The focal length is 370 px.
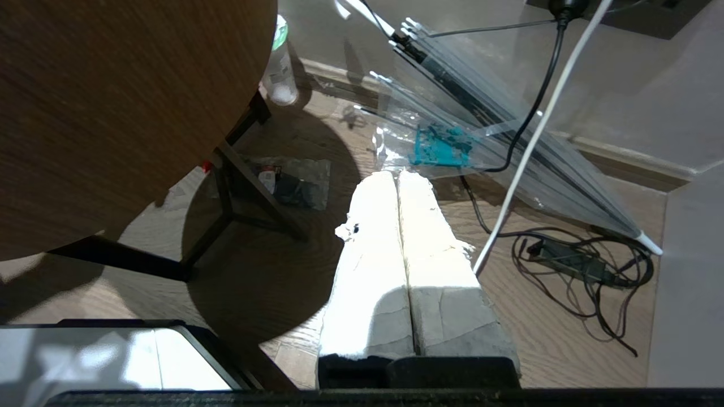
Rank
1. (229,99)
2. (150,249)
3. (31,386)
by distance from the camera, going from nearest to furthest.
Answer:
(229,99)
(31,386)
(150,249)

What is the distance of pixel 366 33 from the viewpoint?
59.1 centimetres

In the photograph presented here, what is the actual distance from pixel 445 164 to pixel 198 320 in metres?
0.51

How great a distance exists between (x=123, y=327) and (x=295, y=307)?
291 mm

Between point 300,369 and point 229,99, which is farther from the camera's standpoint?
point 300,369

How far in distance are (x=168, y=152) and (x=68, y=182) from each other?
54mm

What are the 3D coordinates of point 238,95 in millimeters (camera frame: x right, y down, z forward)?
(-86, -78, 256)

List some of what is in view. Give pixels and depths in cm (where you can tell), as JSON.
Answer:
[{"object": "bottle", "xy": [280, 73], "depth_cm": 71.9}, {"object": "clear folded umbrella", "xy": [508, 136]}]

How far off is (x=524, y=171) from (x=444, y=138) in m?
0.14

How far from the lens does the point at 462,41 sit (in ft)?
1.70

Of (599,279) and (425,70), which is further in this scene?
(599,279)

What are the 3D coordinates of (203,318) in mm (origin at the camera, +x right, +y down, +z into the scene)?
(-282, 201, 648)

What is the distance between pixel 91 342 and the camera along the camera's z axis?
0.39 metres

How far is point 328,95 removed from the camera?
2.583 ft

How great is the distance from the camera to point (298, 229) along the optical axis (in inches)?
24.48

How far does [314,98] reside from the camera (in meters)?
0.79

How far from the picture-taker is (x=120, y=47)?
0.546 ft

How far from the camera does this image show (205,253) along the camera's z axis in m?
0.68
